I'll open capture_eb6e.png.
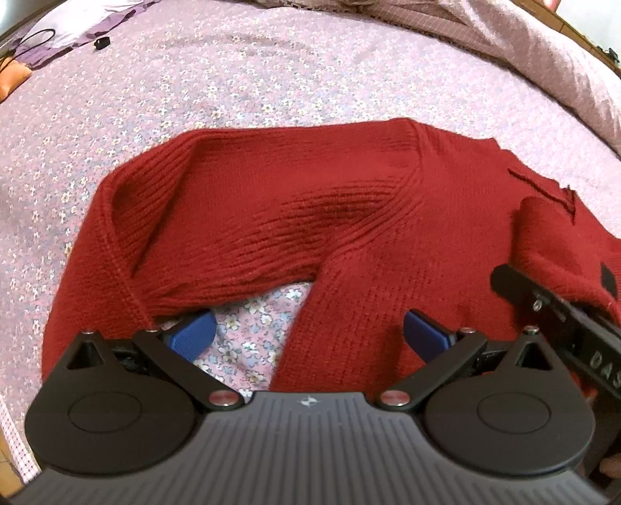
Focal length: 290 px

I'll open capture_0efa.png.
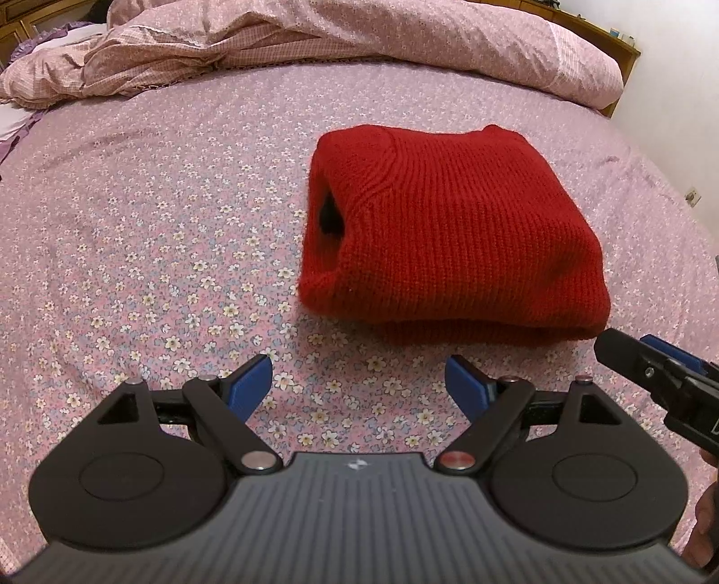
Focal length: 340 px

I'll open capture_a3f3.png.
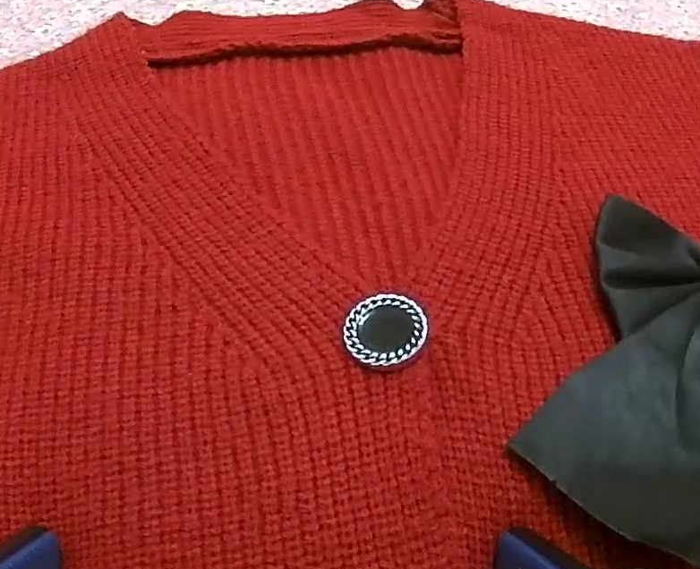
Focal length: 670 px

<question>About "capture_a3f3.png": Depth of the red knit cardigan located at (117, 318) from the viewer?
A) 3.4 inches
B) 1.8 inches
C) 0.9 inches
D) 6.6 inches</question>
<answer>D</answer>
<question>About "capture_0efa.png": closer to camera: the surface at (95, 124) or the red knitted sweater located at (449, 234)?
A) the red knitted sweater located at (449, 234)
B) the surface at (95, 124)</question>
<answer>A</answer>
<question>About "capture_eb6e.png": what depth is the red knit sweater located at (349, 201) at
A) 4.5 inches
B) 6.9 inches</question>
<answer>B</answer>
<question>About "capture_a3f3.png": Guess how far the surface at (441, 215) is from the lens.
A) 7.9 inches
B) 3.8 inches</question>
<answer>A</answer>
